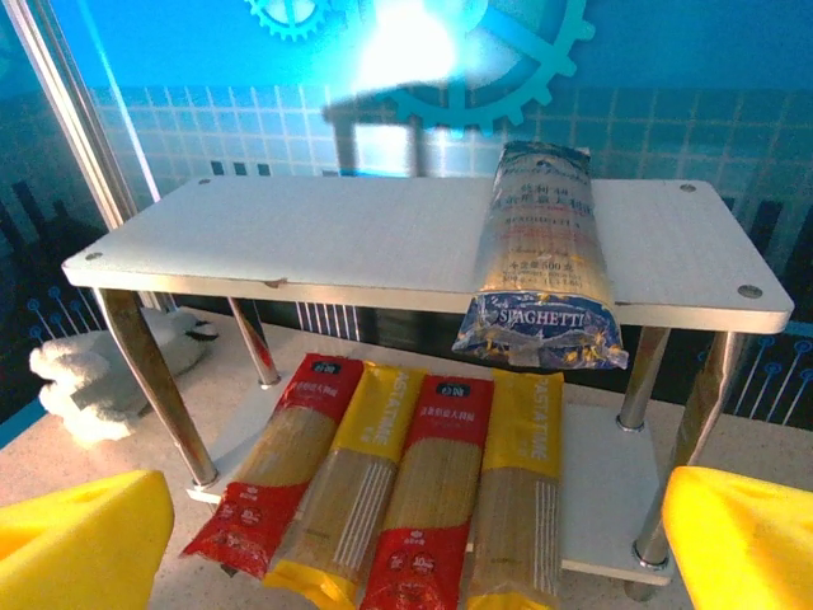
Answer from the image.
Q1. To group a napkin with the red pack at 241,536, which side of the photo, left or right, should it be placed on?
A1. left

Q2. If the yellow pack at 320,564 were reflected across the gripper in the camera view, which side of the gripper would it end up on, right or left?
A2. right

